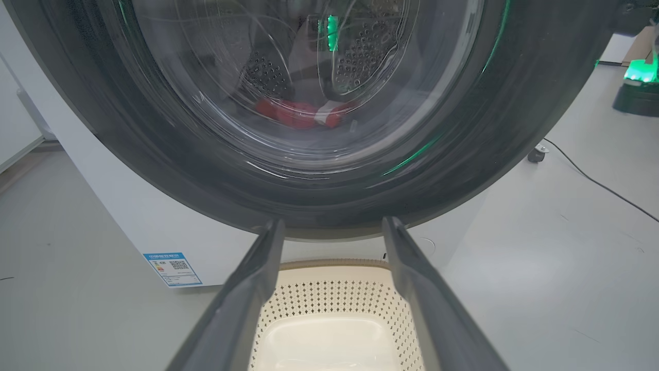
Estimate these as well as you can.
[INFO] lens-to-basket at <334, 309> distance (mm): 405
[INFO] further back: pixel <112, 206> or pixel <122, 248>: pixel <122, 248>
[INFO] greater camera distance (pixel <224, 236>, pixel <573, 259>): pixel <573, 259>
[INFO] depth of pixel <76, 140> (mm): 269
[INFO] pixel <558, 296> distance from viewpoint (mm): 585
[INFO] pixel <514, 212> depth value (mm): 784
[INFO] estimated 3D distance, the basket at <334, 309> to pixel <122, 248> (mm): 400
